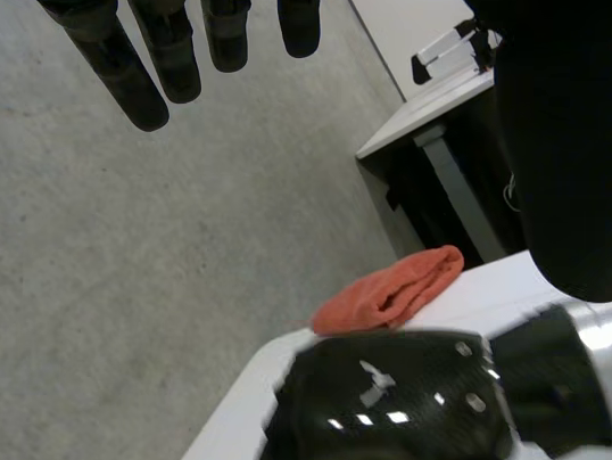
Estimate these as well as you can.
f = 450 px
[request] What's the 3D distance the orange cloth near (389, 290) to point (272, 203)?
[reply] 57.7cm.
[request] Range to point (342, 155)?
[reply] 165.3cm.
[request] What's nearer the camera in this picture, the orange cloth near (389, 290) or point (459, 369)?
[reply] Point (459, 369).
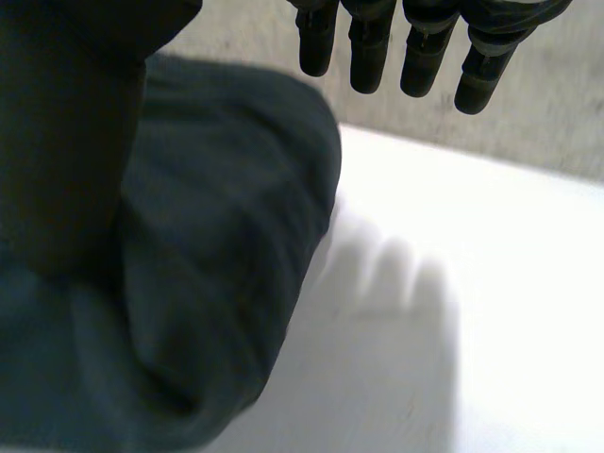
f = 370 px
[request] What's the 3D distance point (559, 18) to point (373, 138)?
[reply] 29.6cm.
[request] Range to point (373, 138)?
[reply] 63.3cm.
[request] What's nearer the camera in this picture, point (559, 18) or point (350, 117)?
[reply] Point (559, 18).
